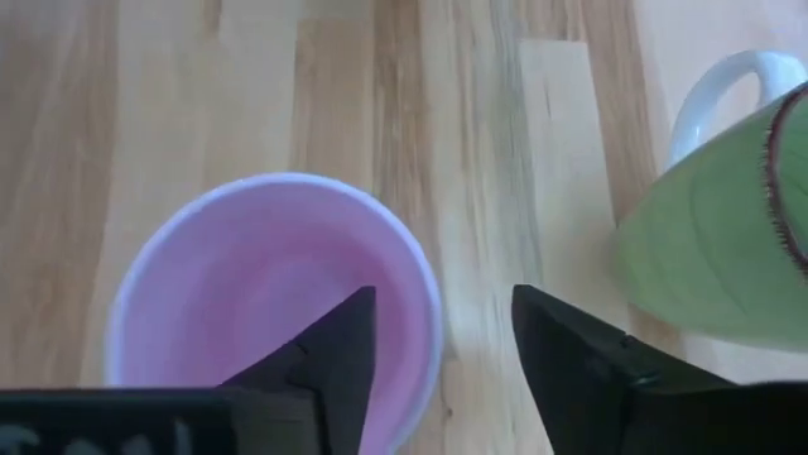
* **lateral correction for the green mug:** right
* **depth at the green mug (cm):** 13
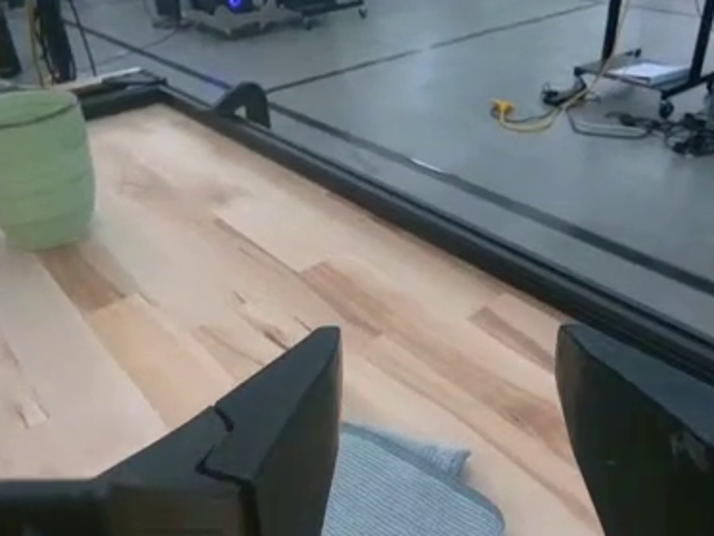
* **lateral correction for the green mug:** left
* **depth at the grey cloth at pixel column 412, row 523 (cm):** 26
